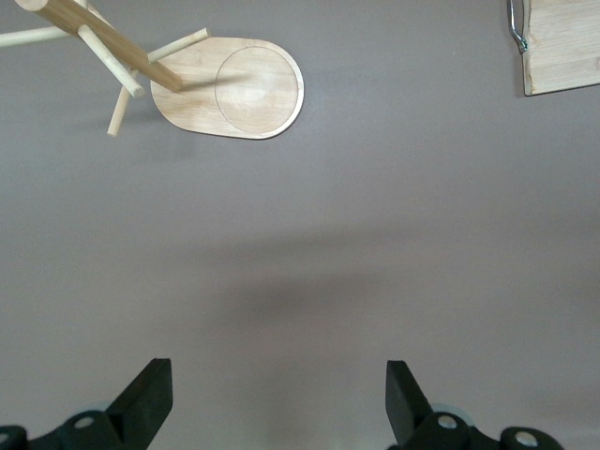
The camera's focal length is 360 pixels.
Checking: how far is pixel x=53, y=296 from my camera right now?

The depth is 22.7 inches.

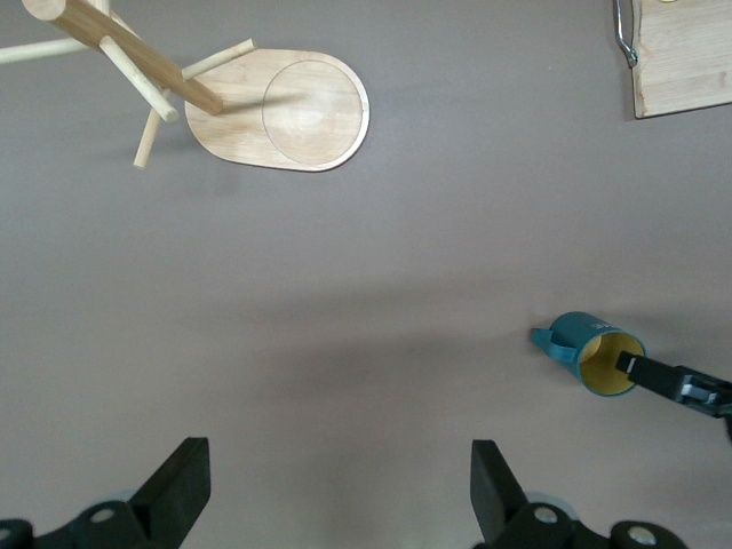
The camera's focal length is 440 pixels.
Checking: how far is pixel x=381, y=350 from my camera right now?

The depth is 23.2 inches.

